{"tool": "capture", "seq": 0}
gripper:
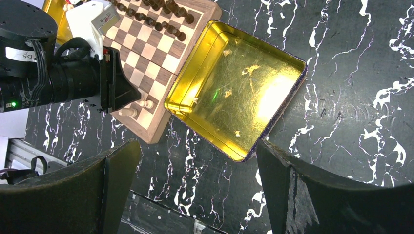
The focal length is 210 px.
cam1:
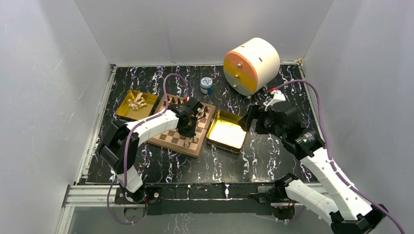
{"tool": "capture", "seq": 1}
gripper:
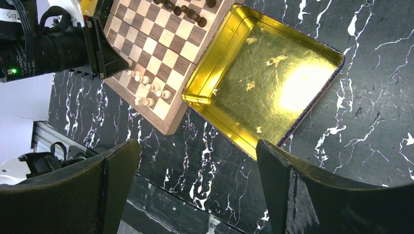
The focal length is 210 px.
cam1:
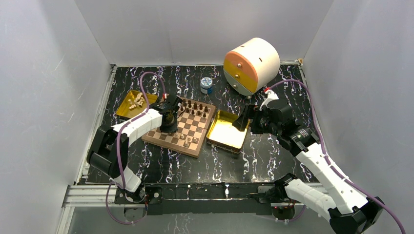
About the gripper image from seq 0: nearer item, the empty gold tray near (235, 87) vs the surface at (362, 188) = The surface at (362, 188)
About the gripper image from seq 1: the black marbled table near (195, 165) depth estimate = 40 centimeters
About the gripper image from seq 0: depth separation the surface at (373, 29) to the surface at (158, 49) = 12 centimeters
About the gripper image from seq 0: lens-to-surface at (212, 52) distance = 37 centimeters
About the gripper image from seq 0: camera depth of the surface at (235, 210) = 36 centimeters
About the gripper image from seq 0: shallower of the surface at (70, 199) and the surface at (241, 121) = The surface at (70, 199)
